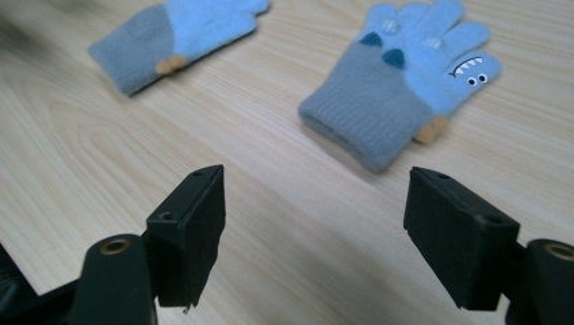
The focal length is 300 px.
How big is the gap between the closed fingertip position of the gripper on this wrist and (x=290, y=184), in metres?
0.039

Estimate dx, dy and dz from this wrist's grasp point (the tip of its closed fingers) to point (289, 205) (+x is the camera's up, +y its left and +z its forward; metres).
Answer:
(-0.015, 0.008, 0.033)

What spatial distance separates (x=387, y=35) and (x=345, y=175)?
3.73 inches

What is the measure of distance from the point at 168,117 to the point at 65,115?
7.6cm

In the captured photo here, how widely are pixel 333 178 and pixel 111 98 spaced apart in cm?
16.0

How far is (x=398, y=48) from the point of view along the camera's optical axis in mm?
171

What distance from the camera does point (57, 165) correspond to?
0.578 ft

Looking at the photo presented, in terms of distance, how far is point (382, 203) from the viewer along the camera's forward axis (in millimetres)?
139

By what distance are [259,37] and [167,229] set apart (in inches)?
7.11

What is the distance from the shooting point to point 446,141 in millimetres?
151

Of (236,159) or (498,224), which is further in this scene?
(236,159)

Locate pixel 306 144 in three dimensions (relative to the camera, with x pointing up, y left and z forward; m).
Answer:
(0.010, -0.011, 0.162)

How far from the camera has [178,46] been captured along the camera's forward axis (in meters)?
0.199

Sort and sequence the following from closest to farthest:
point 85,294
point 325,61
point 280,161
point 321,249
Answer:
1. point 85,294
2. point 321,249
3. point 280,161
4. point 325,61

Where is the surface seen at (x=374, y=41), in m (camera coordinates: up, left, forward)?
(0.072, -0.052, 0.174)

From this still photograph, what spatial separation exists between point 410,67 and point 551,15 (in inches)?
4.24

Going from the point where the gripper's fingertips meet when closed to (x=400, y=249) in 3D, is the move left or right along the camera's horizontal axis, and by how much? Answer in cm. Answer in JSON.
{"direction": "right", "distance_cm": 4.1}

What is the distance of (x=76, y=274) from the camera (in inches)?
5.53

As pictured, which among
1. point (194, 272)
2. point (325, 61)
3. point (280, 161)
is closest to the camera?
point (194, 272)

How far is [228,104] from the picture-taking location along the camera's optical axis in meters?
0.183

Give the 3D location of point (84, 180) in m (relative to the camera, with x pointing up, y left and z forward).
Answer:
(-0.011, 0.116, 0.168)

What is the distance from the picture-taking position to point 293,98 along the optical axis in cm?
17.9

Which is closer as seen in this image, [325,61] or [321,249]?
[321,249]

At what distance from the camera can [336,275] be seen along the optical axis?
126 millimetres

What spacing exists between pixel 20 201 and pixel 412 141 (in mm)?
220

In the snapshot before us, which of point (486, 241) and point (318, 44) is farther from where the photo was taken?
point (318, 44)

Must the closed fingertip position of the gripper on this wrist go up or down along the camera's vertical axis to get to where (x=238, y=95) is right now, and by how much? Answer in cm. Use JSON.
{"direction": "up", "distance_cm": 4.9}
